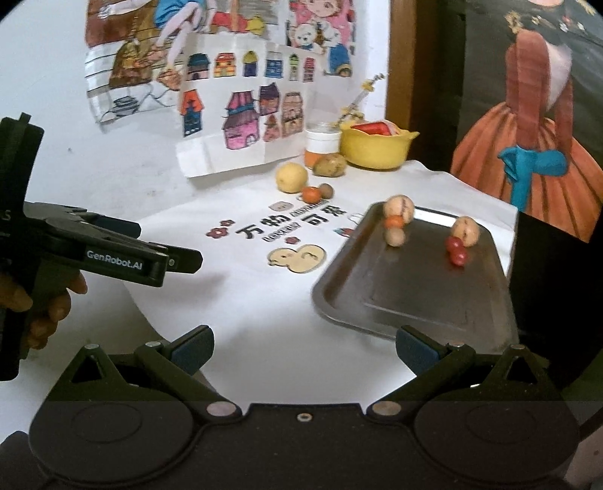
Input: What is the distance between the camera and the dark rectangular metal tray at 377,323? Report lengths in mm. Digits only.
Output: 239
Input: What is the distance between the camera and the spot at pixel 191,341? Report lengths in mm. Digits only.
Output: 103
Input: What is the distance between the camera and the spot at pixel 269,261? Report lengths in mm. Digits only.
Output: 329
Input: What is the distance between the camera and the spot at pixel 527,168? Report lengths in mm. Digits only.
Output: 666
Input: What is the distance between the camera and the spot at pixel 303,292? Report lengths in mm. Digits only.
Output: 286
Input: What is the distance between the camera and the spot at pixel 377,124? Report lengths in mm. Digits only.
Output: 592
